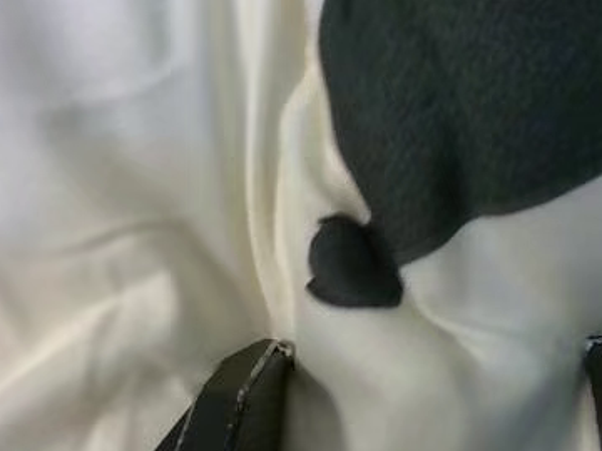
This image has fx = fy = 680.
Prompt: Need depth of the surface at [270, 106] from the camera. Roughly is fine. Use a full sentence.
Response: The range from the camera to the surface at [270, 106] is 10 centimeters.

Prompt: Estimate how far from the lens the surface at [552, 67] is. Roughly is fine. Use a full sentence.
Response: The range from the camera to the surface at [552, 67] is 8 centimeters.

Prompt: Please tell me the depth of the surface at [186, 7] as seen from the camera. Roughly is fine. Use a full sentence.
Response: The z-distance from the camera to the surface at [186, 7] is 10 centimeters.

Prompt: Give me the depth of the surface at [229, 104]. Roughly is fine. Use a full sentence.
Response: The depth of the surface at [229, 104] is 10 centimeters.

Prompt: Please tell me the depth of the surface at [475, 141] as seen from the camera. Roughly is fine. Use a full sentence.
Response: In camera coordinates, the surface at [475, 141] has a depth of 8 centimeters.

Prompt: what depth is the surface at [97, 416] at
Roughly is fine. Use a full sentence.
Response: In camera coordinates, the surface at [97, 416] has a depth of 10 centimeters.

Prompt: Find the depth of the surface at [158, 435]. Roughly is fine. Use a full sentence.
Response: The camera sees the surface at [158, 435] at a depth of 9 centimeters.

